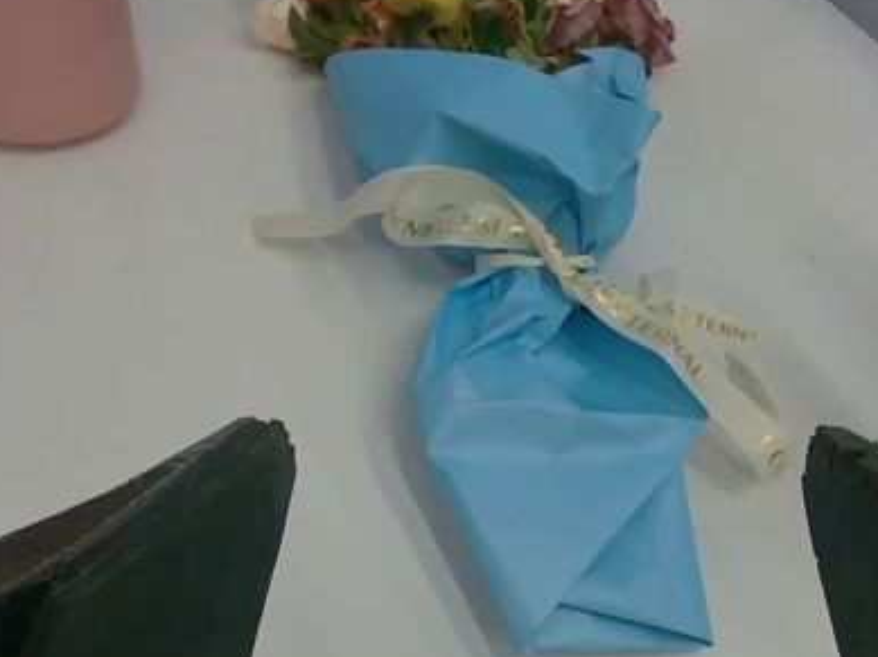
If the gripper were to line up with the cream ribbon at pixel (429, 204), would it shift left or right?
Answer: left
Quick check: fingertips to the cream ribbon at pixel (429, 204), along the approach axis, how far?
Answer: 0.281 metres
